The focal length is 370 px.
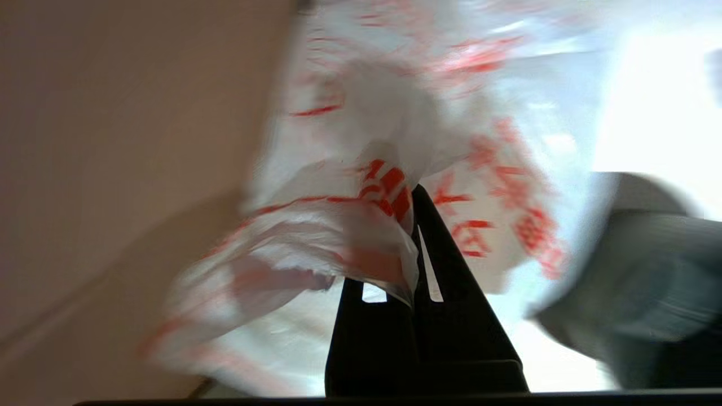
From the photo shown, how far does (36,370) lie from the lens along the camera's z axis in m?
0.30

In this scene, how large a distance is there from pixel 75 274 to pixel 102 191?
2.85 inches

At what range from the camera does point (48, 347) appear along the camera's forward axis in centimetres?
30.1

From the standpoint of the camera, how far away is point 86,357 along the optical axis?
33.4 centimetres

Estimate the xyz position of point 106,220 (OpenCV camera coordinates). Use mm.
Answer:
(-216, 12, 313)

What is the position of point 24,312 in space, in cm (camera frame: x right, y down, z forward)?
(-25.0, 8.0, 27.4)

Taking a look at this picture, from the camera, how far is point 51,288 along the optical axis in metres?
0.29

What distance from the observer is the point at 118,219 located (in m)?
0.32

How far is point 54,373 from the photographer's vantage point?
31.4cm

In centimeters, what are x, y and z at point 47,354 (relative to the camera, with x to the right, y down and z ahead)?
(-25.8, 12.3, 30.3)

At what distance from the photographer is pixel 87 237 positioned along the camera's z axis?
303 millimetres

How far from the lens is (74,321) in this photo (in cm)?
31.4

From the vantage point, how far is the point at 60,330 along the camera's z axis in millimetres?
305
